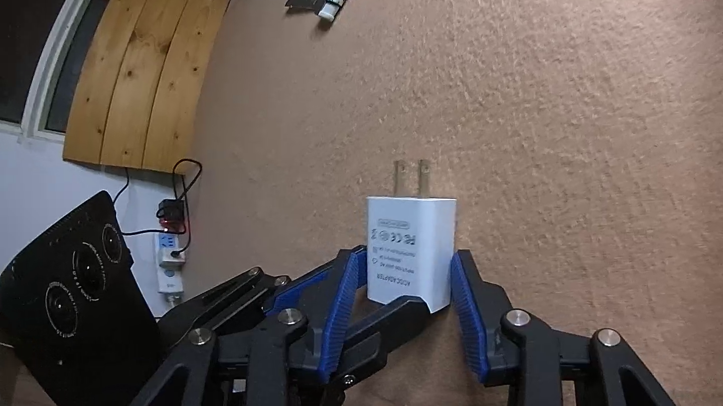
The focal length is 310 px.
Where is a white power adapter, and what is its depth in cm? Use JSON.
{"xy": [411, 232], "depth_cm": 11.6}
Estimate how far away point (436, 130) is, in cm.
14.4
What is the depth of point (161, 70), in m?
0.406
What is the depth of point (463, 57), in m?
0.139
